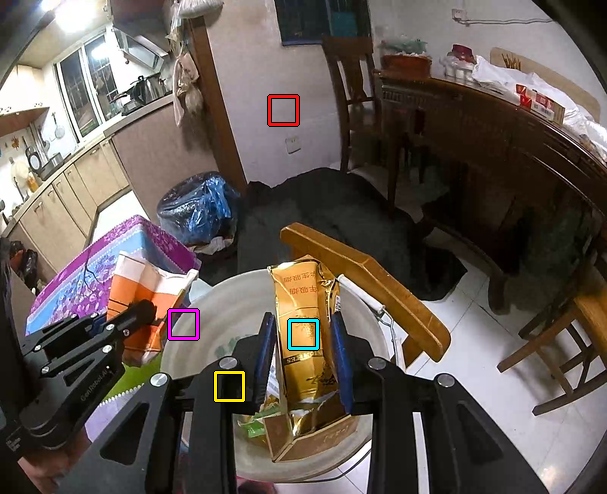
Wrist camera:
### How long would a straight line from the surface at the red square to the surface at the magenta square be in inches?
Going straight from the surface at the red square to the surface at the magenta square covers 44.8 in.

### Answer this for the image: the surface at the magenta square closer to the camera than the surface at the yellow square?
no

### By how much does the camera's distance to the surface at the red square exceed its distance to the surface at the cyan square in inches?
Measured from the camera, the surface at the red square sits behind the surface at the cyan square by 35.8 in.

